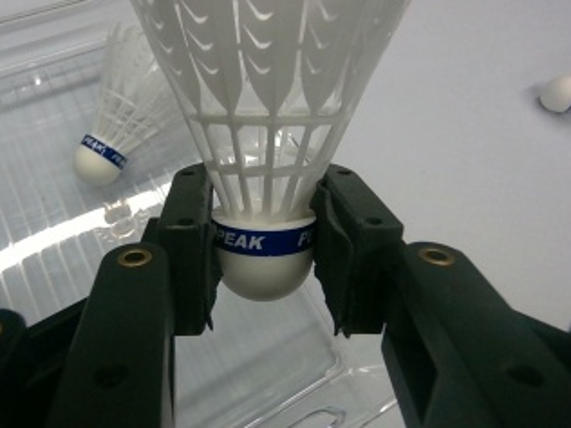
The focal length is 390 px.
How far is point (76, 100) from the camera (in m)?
0.25
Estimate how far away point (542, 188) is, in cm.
26.9
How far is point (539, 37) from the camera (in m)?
0.33
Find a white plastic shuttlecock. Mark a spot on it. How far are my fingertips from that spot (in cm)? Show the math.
Where the fingertips would meet: at (270, 218), depth ≈ 11.2 cm
White plastic shuttlecock: at (138, 107), depth ≈ 20.3 cm
Ahead = object depth − fingertip depth = 20.3 − 11.2 = 9.1 cm
Right of the fingertips ≈ -6.0 cm
Down from the fingertips ≈ -5.6 cm
Total distance = √(ahead² + right² + down²) = √(9.1² + (-6.0)² + (-5.6)²) = 12.3 cm
